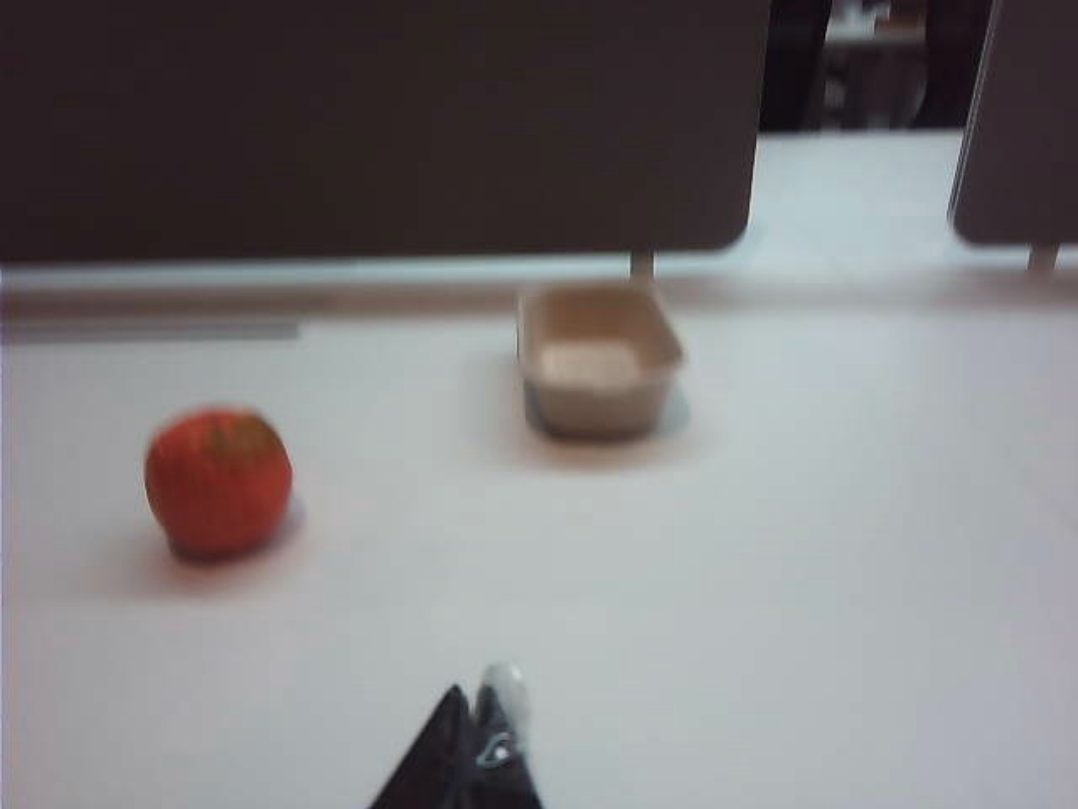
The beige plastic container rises 0.047 m from the table.
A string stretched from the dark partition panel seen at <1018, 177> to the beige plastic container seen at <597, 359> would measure 0.452 m.
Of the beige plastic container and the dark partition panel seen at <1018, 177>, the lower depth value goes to the beige plastic container.
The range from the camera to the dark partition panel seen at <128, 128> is 0.707 m.
